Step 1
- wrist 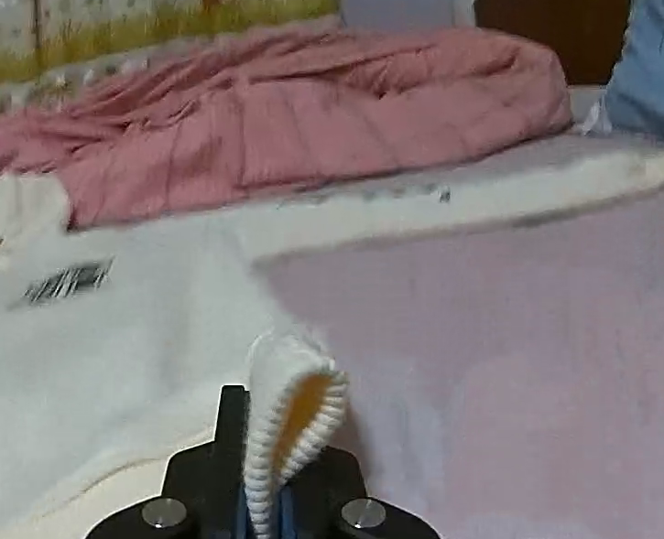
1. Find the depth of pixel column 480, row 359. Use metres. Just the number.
0.249
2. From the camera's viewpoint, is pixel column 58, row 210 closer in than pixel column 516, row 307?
no
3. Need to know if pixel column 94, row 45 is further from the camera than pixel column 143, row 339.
yes
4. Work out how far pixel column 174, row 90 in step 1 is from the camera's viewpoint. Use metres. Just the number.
0.997
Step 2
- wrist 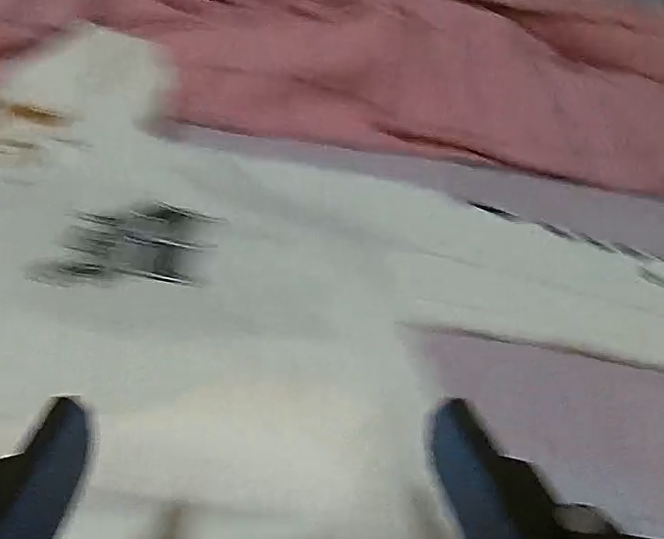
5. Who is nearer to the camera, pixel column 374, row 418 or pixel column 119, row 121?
pixel column 374, row 418
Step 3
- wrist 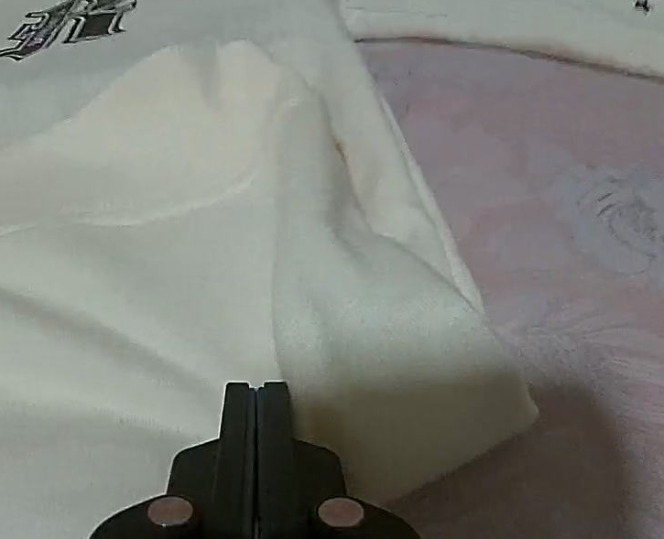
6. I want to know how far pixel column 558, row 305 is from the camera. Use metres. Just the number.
0.150
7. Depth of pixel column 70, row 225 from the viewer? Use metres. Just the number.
0.156
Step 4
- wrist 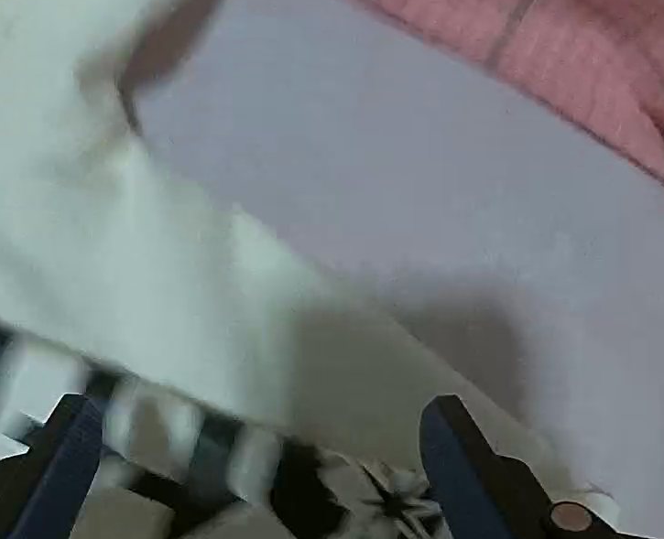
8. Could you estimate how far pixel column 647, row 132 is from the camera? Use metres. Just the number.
0.272
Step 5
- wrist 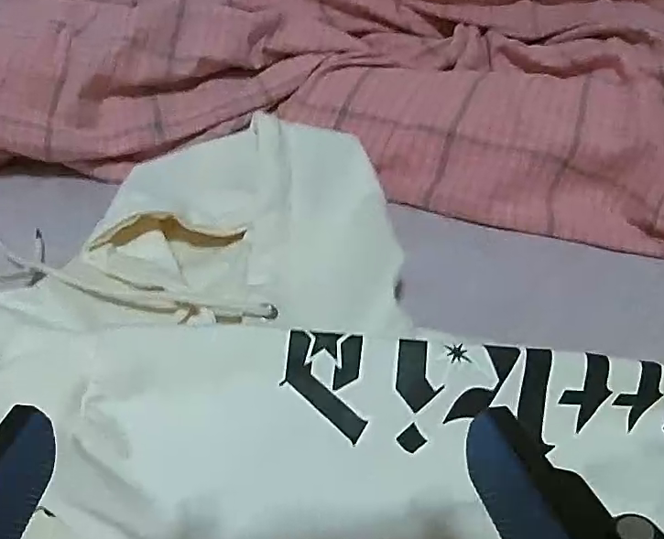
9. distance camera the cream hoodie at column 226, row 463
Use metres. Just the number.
0.252
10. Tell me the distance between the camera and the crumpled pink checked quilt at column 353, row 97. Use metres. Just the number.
0.537
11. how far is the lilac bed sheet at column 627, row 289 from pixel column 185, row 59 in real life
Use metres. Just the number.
0.465
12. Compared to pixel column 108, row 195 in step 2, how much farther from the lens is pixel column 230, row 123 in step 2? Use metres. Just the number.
0.169
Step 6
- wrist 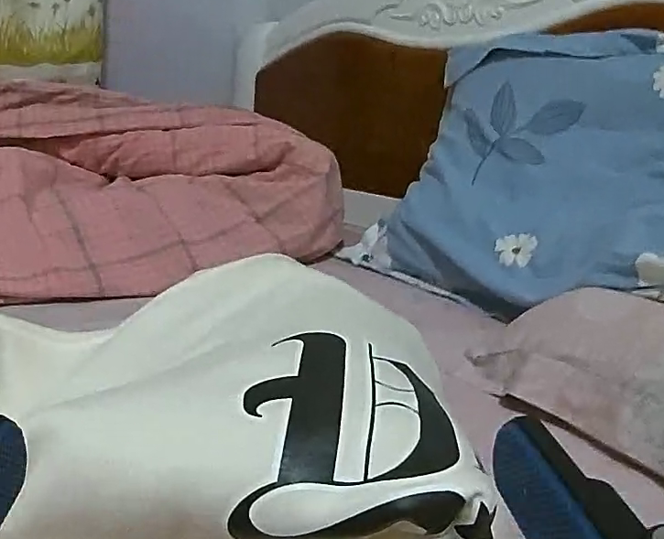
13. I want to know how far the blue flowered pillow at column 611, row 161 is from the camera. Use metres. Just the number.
0.594
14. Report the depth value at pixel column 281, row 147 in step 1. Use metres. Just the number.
0.807
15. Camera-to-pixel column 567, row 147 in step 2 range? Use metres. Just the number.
0.598
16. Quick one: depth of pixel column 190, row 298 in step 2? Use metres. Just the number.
0.324
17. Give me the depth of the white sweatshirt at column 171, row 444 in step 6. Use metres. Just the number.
0.160
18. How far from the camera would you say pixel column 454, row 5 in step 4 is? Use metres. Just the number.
0.277
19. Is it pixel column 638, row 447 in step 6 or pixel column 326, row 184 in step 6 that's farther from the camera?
pixel column 326, row 184 in step 6
